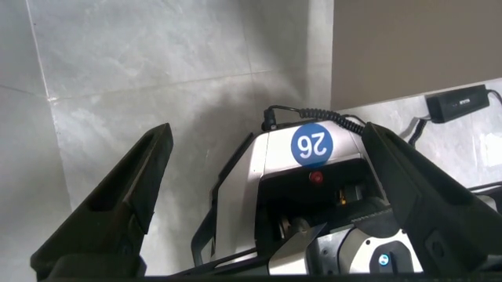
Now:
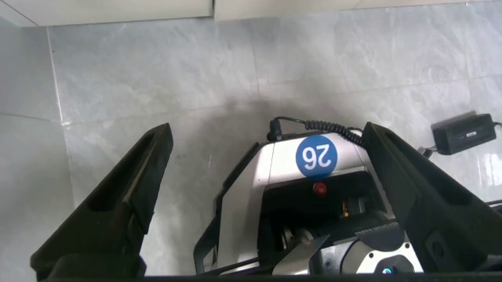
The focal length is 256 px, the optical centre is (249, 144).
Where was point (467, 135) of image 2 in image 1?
[460, 103]
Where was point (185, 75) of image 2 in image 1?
[173, 47]
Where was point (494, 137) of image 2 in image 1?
[487, 104]
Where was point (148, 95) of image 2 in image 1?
[136, 68]
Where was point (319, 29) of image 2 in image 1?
out of view
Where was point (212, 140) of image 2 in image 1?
[204, 113]
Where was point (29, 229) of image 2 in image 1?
[17, 201]
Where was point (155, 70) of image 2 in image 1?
[142, 43]
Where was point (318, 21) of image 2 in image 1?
out of view
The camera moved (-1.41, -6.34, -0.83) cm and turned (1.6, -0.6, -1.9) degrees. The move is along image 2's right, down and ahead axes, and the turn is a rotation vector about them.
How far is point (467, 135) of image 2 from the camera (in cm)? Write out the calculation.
Match in image 1: (460, 103)
Lens distortion: too large to triangulate
Depth by eye ~ 89.7 cm
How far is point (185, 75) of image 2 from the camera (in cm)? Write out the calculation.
Match in image 1: (173, 47)
Lens distortion: small
Corrected for the turn = (173, 47) rotated by (-1.6, 0.6, 1.9) degrees = (180, 53)
Shift in y = 53 - 75 = -22 px
Pixels from centre = 53 - 144 = -91 px
Depth = (focal length * move down - pixels from centre * move ahead) / shift = (256 * (-6.34) - (-91) * (-0.83)) / (-22) = (-1623.04 - 75.53) / (-22) = -1698.57 / (-22) = 77.2 cm
